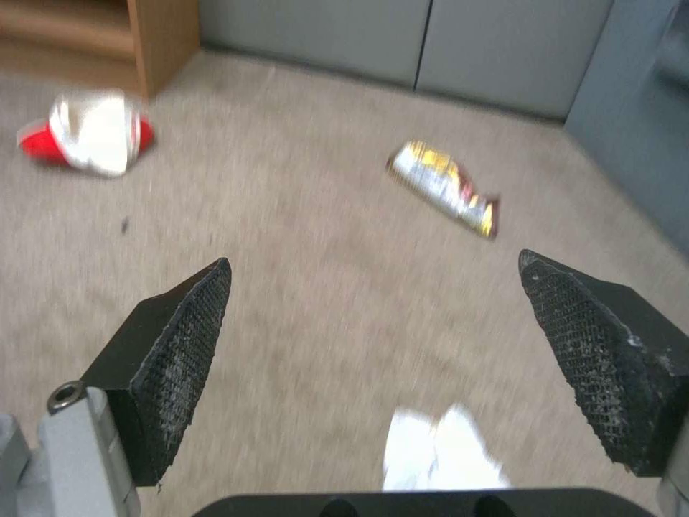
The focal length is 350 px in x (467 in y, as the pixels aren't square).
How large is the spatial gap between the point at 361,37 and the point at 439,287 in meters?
0.563

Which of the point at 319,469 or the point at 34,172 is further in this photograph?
the point at 34,172

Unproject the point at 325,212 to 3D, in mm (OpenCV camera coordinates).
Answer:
(-31, -50, 508)

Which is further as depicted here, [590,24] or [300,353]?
[590,24]

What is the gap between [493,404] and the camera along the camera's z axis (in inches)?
14.10

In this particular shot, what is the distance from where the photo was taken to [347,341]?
1.232ft

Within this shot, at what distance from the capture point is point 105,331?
0.329 metres

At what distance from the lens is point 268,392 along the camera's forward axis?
32.1 centimetres

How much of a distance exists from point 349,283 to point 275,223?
0.404ft

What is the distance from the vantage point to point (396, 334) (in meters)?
0.395

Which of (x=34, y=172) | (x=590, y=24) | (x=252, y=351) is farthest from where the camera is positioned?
(x=590, y=24)

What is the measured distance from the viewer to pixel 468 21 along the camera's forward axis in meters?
0.794

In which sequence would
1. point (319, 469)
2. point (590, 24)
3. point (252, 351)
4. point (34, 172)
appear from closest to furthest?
point (319, 469), point (252, 351), point (34, 172), point (590, 24)

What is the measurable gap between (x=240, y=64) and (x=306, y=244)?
0.475 m

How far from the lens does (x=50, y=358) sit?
0.304 m

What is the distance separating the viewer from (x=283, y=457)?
0.287 m

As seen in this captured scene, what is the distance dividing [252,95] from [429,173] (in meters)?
0.372

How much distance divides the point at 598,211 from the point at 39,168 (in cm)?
94.0

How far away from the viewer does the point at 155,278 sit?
37.9cm

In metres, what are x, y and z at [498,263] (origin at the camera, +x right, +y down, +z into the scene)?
(0.225, 0.005, 0.515)

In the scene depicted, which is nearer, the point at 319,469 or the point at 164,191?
the point at 319,469

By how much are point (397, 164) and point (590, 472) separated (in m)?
0.424

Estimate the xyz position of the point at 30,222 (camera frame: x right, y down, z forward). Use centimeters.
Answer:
(-36.5, -3.2, 39.7)
